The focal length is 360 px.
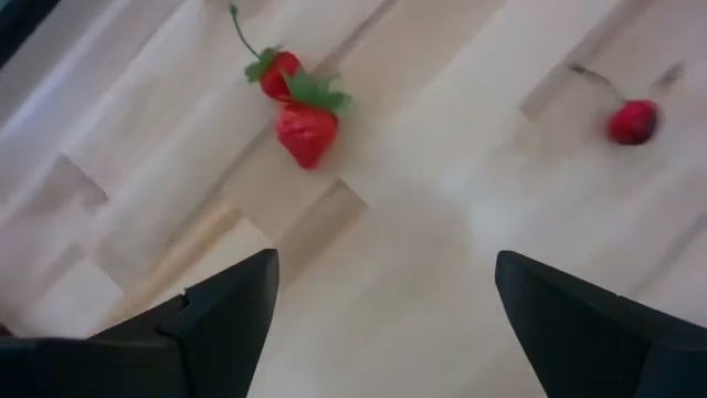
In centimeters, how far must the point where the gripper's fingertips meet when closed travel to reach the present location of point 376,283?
9.9

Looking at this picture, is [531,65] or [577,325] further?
[531,65]

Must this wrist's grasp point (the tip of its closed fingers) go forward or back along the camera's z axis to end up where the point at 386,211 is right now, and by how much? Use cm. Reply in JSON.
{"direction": "forward", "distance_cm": 9.4}

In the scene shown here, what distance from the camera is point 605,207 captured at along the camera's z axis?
19.8 cm

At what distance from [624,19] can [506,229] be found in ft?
0.430

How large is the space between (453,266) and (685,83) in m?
0.161

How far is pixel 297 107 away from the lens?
0.579ft

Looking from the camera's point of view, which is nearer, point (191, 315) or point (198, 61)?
point (191, 315)

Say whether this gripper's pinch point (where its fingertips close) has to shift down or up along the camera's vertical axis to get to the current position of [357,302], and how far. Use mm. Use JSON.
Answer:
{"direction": "down", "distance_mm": 38}

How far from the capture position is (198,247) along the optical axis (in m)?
0.208

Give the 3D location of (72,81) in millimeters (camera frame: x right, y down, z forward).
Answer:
(-167, -71, 208)

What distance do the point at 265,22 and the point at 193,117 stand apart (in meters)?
0.068

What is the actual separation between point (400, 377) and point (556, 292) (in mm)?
153

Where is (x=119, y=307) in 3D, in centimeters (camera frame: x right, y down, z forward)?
(-14.1, 6.3, 21.2)

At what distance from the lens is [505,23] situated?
0.644 feet

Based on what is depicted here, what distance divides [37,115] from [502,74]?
271 millimetres

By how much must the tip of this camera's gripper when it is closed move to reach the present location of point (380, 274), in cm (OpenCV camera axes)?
(0.4, 2.2, 9.5)

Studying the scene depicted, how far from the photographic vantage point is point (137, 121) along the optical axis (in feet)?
0.680

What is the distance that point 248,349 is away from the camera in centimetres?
8.4

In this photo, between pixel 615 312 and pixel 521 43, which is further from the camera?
pixel 521 43

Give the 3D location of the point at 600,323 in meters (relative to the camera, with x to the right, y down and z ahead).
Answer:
(0.046, 0.023, 0.067)

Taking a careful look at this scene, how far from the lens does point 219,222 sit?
20.7cm

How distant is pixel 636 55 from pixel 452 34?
3.99 inches

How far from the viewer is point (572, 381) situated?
75mm

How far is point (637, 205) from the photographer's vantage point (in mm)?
197
